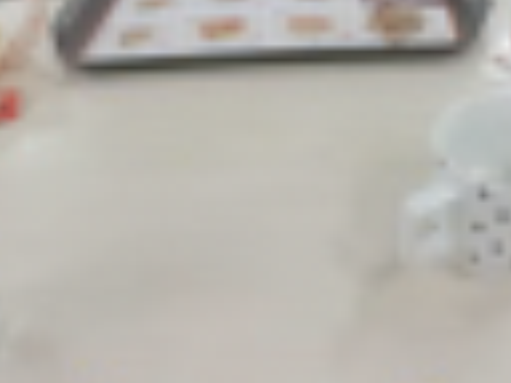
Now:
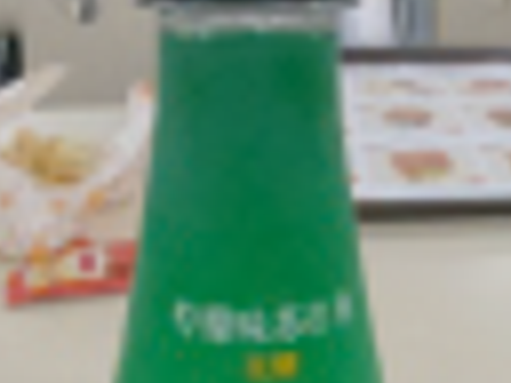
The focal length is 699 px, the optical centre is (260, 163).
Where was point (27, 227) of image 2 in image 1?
out of view
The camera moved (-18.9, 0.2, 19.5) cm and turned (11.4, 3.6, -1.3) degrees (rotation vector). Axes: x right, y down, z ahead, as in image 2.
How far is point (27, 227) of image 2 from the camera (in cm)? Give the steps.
Match in image 1: out of view, so can't triangulate
Depth by eye ≈ 38.4 cm
